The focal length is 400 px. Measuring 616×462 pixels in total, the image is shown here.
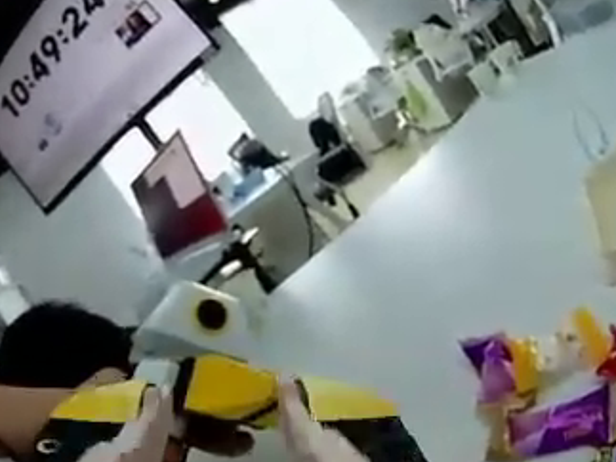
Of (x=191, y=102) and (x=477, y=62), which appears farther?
(x=191, y=102)

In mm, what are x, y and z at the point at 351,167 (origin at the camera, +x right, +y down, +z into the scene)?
(275, -385, 2449)

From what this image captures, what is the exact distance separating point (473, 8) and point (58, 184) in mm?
3990

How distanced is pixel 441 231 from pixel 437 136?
3.708 m

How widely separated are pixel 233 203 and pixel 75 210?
233.4cm

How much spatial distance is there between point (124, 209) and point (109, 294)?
3.050ft

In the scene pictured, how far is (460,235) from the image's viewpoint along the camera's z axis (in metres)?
0.493

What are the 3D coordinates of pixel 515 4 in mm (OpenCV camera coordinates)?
(2136, -2046, 3075)

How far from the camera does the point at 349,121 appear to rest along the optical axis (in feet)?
15.121

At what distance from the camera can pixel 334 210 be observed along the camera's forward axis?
263.4cm

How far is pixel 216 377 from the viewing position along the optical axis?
157 mm

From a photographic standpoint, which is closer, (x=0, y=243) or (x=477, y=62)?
(x=477, y=62)

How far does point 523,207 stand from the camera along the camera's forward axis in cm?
44.2

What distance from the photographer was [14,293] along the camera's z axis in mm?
2796

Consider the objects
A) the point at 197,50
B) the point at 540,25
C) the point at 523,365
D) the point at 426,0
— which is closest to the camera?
the point at 523,365

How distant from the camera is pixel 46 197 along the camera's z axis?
827 mm

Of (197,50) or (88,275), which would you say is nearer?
(197,50)

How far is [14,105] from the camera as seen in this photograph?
716 millimetres

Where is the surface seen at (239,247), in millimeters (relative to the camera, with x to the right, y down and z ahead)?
(-132, 32, 771)

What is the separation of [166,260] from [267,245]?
167.1cm

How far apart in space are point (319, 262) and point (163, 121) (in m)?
4.170

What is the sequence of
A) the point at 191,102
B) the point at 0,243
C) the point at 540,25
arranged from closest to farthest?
the point at 540,25 < the point at 0,243 < the point at 191,102

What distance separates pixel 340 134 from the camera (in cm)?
252.0
